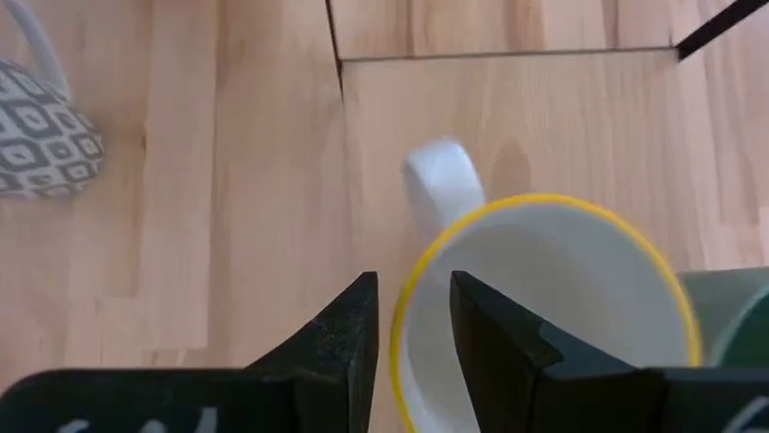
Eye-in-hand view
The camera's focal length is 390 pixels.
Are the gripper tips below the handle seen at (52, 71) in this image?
yes

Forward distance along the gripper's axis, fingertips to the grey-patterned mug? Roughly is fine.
12 centimetres

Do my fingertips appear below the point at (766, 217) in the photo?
yes

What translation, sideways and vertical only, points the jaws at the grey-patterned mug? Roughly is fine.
19 centimetres to the left, 2 centimetres up

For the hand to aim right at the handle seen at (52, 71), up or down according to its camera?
up

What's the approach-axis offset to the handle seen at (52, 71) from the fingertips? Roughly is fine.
14 centimetres

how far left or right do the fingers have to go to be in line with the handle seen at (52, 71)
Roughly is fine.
20 centimetres to the left

